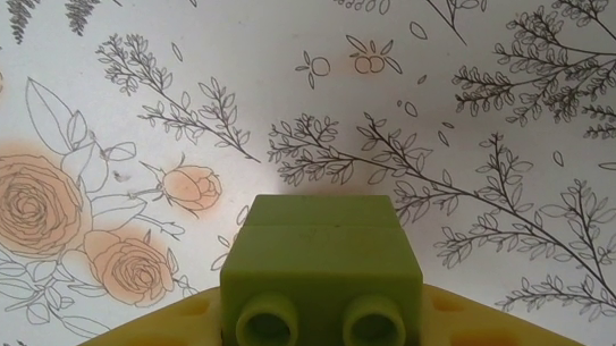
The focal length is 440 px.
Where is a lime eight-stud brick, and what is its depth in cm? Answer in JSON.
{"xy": [323, 279], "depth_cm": 7.4}
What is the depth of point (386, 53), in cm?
13.3
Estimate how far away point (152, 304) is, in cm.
15.8
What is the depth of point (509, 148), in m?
0.139
